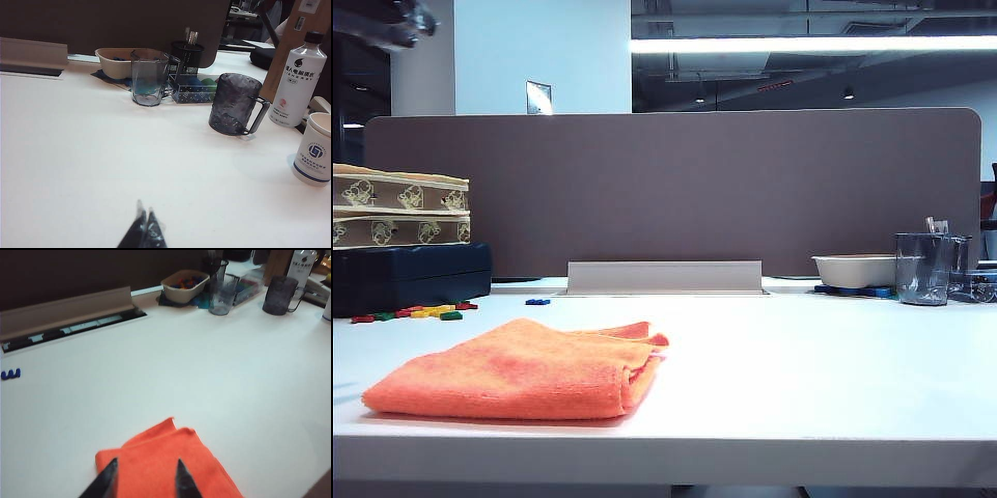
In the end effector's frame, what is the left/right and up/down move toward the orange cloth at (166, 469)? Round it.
Right: 0cm, then down: 19cm.

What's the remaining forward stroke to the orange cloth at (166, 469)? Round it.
15cm.

